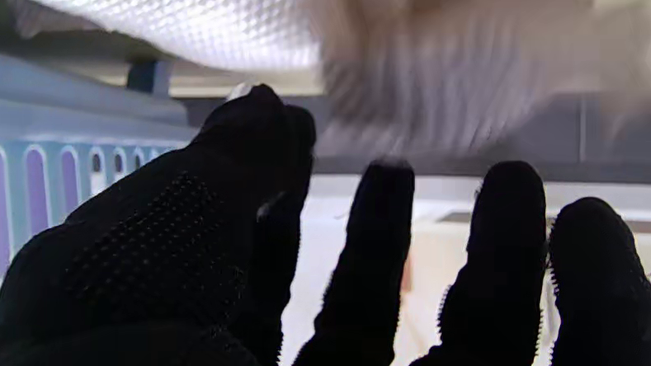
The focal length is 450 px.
camera range to pixel [326, 206]:
537 millimetres
depth order pixel [53, 199] vs pixel [606, 164] - farther:
Pixel [606, 164]
pixel [437, 251] z distance from camera:
494 millimetres
pixel [549, 193] z-depth:
479 millimetres
pixel [317, 225] z-depth:
543 millimetres
